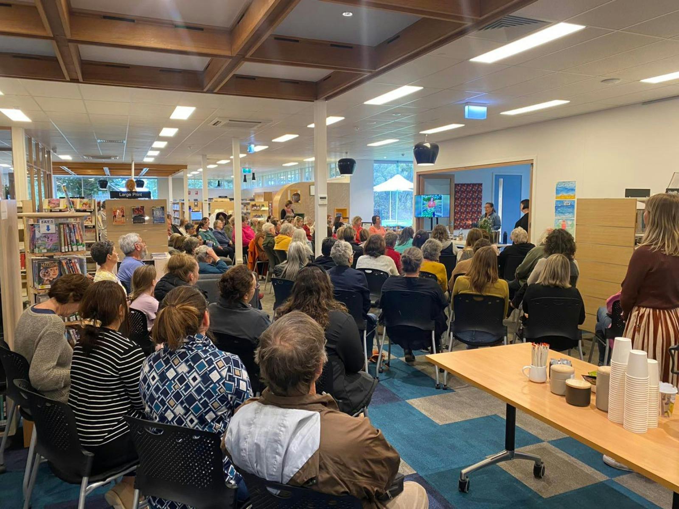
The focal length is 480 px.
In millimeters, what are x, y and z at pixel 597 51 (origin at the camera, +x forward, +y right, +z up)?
(4582, 2461, 1936)

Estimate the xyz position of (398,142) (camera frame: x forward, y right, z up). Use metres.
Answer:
(11.73, 1.44, 2.74)

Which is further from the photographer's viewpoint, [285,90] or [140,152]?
[140,152]

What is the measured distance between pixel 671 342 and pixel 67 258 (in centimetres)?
453

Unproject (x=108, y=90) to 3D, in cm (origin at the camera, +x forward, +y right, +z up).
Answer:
(599, -289, 204)

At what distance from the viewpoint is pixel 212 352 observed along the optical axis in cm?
194

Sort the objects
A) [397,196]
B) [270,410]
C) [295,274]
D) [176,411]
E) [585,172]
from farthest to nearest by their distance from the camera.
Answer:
[397,196] > [585,172] > [295,274] > [176,411] > [270,410]

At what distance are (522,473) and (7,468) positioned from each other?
319 cm

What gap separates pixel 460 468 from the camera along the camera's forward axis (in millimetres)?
2984

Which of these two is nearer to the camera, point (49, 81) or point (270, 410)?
point (270, 410)

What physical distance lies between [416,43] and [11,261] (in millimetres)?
3671

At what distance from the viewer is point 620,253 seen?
571 cm

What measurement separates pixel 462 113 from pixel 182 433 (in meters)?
7.30

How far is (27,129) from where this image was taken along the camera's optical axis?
30.0 ft

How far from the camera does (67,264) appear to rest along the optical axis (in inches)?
164

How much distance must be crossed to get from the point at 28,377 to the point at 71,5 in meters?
3.01

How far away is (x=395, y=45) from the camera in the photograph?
15.1 ft

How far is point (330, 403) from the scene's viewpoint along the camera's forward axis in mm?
1524

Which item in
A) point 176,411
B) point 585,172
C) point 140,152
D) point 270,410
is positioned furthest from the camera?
point 140,152

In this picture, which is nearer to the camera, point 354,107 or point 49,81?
point 49,81

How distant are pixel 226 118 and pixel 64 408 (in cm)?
687

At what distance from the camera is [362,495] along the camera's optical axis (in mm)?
1437

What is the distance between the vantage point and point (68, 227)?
417 centimetres
